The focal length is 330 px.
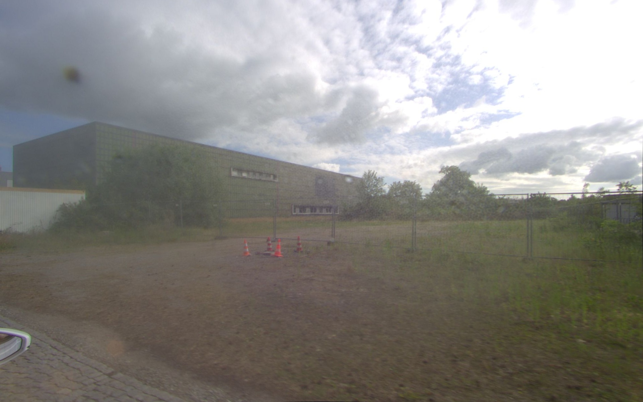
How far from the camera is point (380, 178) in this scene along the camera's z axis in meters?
53.8

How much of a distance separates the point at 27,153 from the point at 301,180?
41.0m

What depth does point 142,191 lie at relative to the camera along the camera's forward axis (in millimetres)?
25021

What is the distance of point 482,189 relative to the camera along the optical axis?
71645 millimetres

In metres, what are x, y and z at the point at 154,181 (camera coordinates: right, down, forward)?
(-12.16, -1.78, 23.91)

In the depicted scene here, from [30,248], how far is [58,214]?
271 inches

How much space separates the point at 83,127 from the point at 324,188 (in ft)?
148

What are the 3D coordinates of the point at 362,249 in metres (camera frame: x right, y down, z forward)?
(1.42, 1.45, 11.59)

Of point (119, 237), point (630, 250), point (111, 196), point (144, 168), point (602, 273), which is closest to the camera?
point (602, 273)

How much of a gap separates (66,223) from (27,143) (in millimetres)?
35522

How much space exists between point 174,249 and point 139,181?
1291 cm

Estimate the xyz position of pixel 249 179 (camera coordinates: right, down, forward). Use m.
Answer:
(-11.45, -4.33, 52.39)

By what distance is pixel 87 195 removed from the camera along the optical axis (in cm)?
2081

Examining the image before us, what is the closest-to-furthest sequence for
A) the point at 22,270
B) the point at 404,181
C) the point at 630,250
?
the point at 22,270 → the point at 630,250 → the point at 404,181

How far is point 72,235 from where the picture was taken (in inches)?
682

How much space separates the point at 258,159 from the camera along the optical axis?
54147mm

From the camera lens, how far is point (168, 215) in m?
19.9

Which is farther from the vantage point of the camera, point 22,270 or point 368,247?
point 368,247

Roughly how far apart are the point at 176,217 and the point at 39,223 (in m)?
7.93

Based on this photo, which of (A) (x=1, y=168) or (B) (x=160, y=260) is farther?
(A) (x=1, y=168)

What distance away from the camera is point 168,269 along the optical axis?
28.3ft

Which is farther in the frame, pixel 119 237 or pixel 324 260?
pixel 119 237

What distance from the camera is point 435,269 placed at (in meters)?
8.32
